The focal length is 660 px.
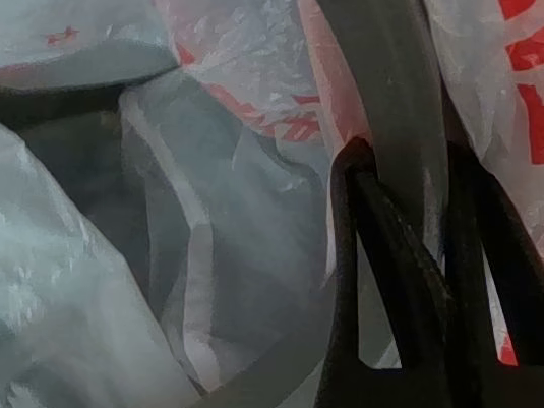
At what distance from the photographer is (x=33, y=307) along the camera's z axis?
0.723 feet

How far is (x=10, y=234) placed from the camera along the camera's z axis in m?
0.22

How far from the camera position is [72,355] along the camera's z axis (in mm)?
216

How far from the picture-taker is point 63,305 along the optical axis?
21.9 cm

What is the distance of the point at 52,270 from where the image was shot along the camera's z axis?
0.721ft

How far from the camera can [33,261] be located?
0.22 meters

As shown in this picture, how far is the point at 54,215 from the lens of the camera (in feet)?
0.71
